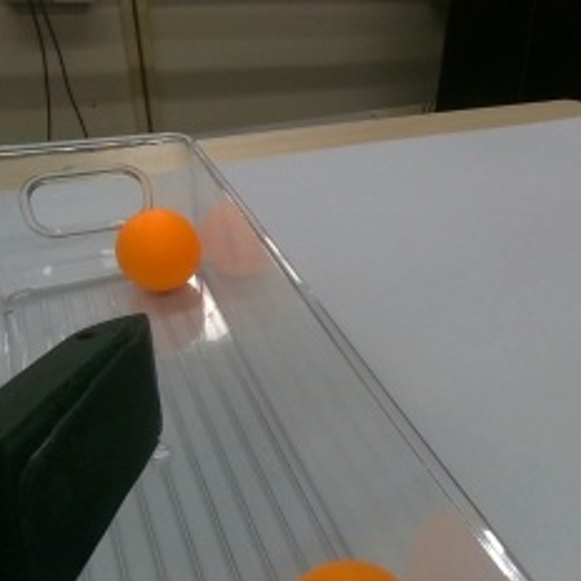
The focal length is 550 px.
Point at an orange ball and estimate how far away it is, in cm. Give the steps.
Location: (159, 246)
Edge pixels: (130, 220), (186, 277)
Apparent span = √((186 − 130)² + (277 − 220)²) = 80 px
True span ≈ 3.7 cm
Distance = focal length × true span / apparent span = 550 × 3.7 / 80 = 25.4 cm
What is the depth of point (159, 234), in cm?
25.5
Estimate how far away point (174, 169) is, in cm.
26.7
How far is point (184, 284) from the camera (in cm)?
27.4
